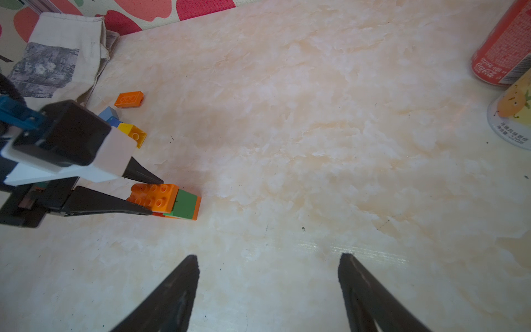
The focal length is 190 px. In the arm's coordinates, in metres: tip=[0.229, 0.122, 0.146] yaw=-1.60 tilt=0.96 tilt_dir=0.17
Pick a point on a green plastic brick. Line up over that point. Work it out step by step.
Green plastic brick: pixel (184, 205)
Spot straight below the gripper: (299, 264)
Gap right in the image ≈ -0.143 m
Gap up in the image ≈ 0.062 m
Image right, in the arm's axes = (cos(yaw), sin(yaw)) = (cos(-1.60), sin(-1.60)) = (-0.029, -1.000)
Image up, in the arm's axes = (-sin(yaw), cos(yaw)) = (1.000, -0.029)
Move = gap right * image right + gap up * image up = -0.143 * (-0.029, -1.000) + 0.062 * (1.000, -0.029) = (0.066, 0.141) m
New position = tip + move = (0.229, 0.122) + (0.066, 0.141) = (0.295, 0.263) m
Length of the move = sqrt(0.066^2 + 0.141^2) = 0.156 m
Lined up before moving (within 0.02 m)? 0.156 >= 0.02, so no
